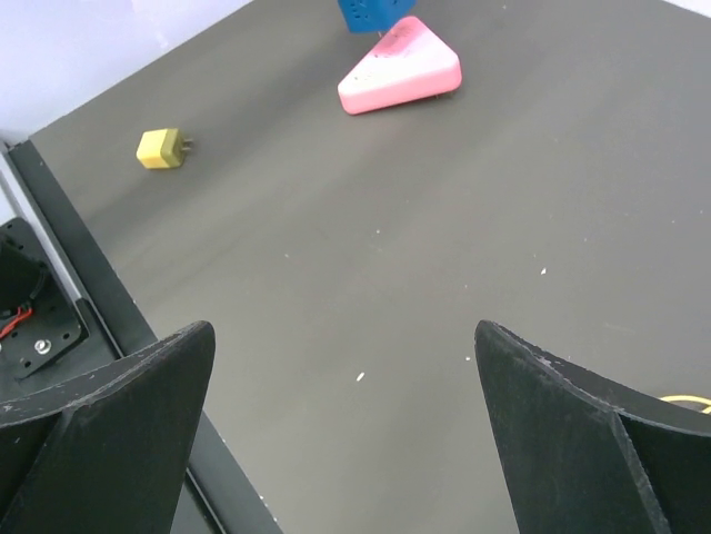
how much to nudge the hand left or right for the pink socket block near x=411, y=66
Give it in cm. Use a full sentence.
With respect to the gripper tips, the lateral displacement of the pink socket block near x=411, y=66 is 6.6cm right.
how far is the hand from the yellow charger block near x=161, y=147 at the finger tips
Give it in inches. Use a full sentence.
The yellow charger block near x=161, y=147 sits 17.0in from the gripper's fingertips.
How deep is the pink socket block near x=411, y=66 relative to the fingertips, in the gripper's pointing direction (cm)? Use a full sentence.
Along where the gripper points, the separation between its tips and the pink socket block near x=411, y=66 is 39.4cm.
